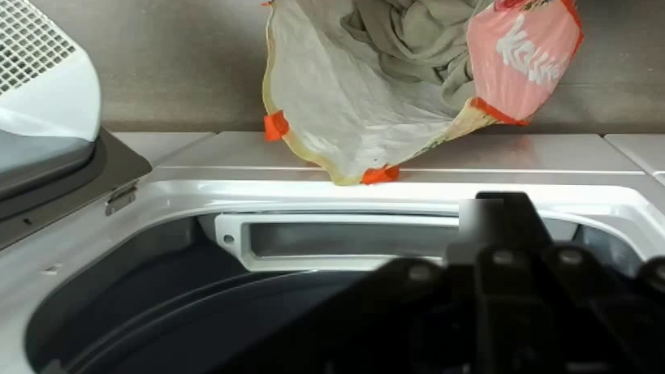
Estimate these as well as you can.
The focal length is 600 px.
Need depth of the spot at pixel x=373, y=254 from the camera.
I'd estimate 0.756 metres.

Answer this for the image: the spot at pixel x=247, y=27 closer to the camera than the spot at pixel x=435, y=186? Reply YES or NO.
NO.

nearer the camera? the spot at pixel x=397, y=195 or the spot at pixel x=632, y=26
The spot at pixel x=397, y=195 is closer.

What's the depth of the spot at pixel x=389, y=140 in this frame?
Roughly 0.775 metres.

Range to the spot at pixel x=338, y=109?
The spot at pixel x=338, y=109 sits about 0.812 metres away.

